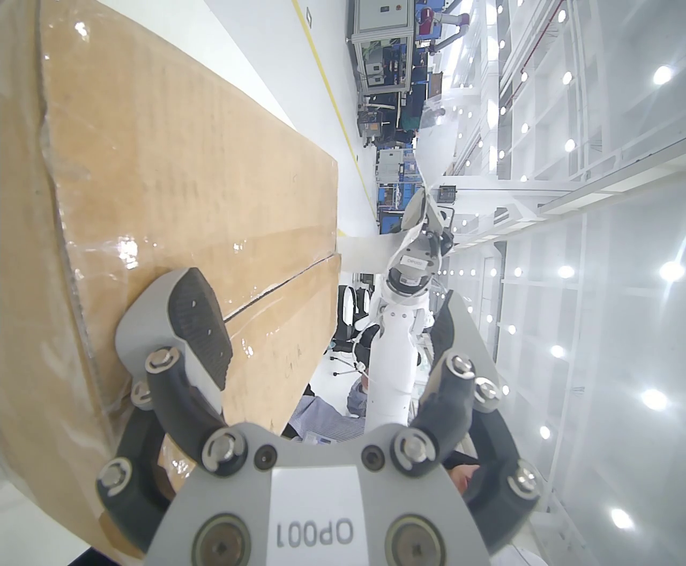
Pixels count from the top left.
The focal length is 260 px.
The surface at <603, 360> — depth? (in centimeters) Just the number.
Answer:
331
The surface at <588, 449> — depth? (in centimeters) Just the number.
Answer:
340
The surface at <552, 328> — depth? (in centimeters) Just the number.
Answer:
428
